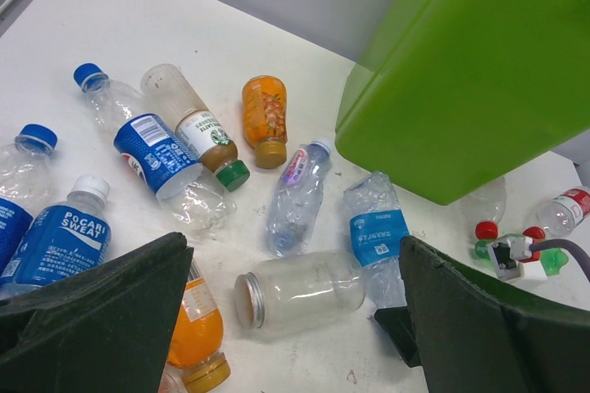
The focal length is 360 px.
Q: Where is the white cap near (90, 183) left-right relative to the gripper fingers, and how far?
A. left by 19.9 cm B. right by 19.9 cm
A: A
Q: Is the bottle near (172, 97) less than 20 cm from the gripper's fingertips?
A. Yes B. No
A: B
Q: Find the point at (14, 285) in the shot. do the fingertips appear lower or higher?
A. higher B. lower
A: A
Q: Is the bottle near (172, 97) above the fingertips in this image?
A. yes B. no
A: A
